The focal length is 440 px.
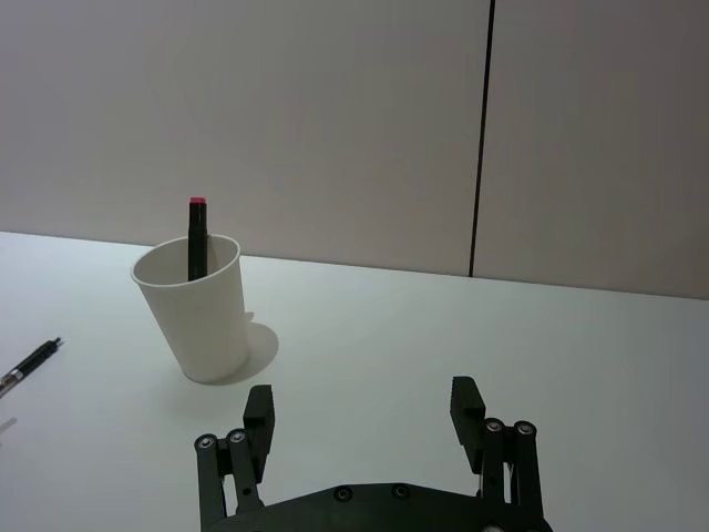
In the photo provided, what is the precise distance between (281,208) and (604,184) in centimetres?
36.3

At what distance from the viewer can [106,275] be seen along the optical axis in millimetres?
575

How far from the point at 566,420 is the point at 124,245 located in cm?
61.0

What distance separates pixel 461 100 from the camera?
0.43m

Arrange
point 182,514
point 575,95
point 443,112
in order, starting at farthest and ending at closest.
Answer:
point 443,112 > point 575,95 > point 182,514

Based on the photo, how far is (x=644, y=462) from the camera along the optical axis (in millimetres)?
316

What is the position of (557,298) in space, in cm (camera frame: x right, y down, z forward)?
(22.9, 3.6, 48.5)

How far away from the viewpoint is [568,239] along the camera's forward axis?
1.555ft

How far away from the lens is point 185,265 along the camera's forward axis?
405 millimetres

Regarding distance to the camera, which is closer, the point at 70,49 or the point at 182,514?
the point at 182,514

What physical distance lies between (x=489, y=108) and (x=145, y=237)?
19.58 inches

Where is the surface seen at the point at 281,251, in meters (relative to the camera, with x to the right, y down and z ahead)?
(-0.095, -0.021, 0.587)

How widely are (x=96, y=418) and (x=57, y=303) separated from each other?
0.22m

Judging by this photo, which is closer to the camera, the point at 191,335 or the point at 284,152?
the point at 191,335

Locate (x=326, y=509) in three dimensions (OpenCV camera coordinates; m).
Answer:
(-0.007, 0.061, 0.108)

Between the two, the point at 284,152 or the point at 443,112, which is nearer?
the point at 443,112

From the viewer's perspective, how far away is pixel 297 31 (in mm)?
441

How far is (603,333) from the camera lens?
0.43m

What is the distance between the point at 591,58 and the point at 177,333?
43.0 centimetres

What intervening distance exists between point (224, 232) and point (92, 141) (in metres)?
0.21

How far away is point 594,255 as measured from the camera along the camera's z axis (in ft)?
1.56

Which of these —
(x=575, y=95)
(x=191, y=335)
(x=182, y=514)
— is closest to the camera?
(x=182, y=514)

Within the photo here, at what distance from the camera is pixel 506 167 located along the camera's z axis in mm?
454
